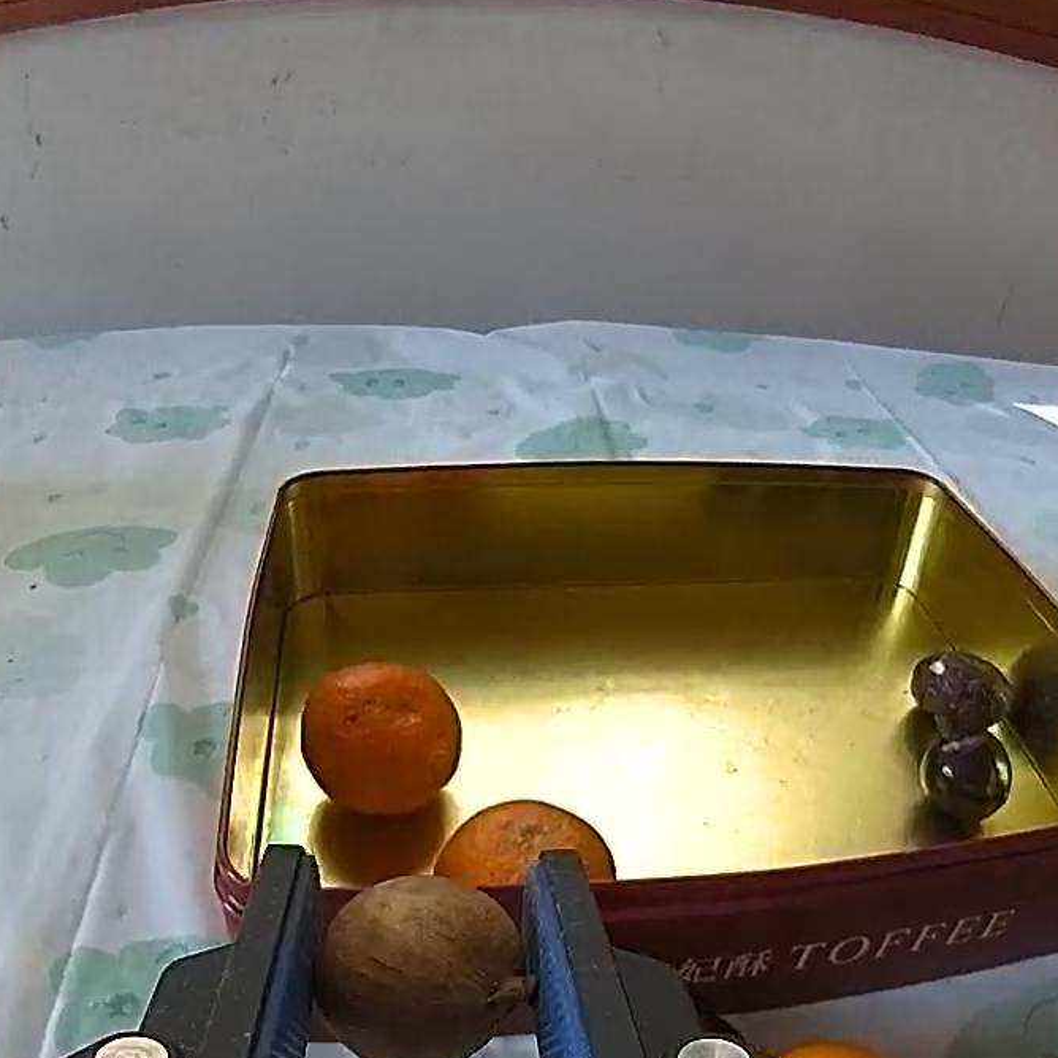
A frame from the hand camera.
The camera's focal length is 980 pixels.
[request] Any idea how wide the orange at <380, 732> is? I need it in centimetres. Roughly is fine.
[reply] My estimate is 4 centimetres.
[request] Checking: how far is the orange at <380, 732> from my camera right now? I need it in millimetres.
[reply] The orange at <380, 732> sits about 238 millimetres away.
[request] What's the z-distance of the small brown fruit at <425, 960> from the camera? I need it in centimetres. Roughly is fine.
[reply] 10 centimetres or so.
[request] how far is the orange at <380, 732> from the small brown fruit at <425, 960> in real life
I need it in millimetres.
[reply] It comes to 136 millimetres.
